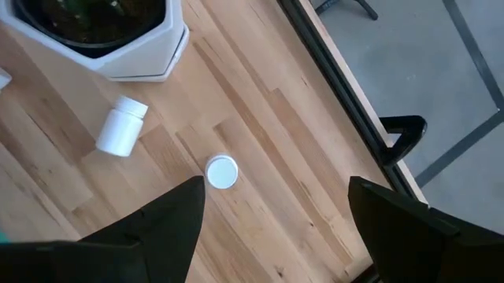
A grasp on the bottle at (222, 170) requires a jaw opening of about 4cm.
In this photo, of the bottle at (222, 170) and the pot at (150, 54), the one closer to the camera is the pot.
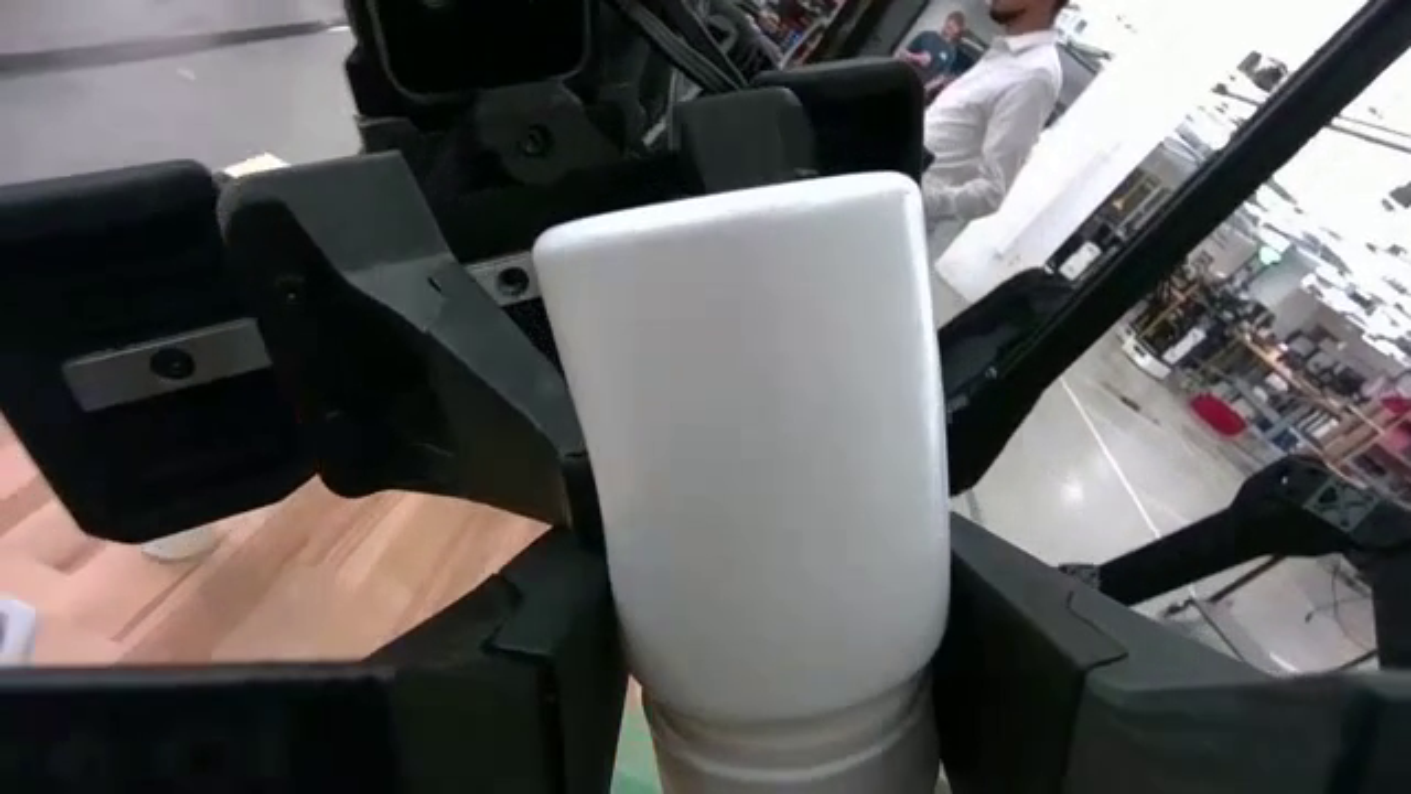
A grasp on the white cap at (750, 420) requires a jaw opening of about 4cm.
